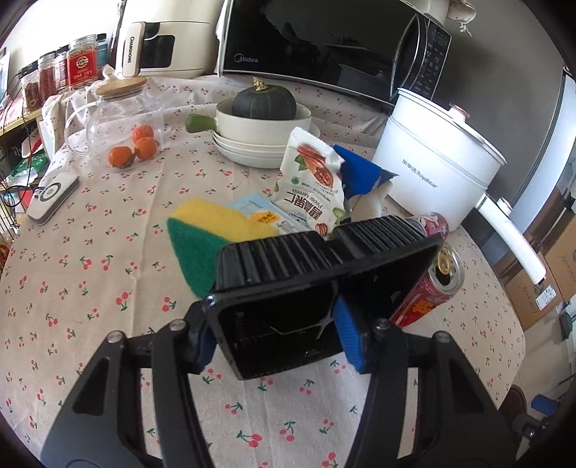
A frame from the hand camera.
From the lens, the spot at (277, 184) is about 21.1 centimetres away.
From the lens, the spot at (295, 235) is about 9.4 centimetres away.
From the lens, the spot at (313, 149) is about 17.2 centimetres away.
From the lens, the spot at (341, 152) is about 17.1 centimetres away.
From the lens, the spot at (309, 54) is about 30.0 centimetres away.
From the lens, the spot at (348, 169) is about 17.6 centimetres away.
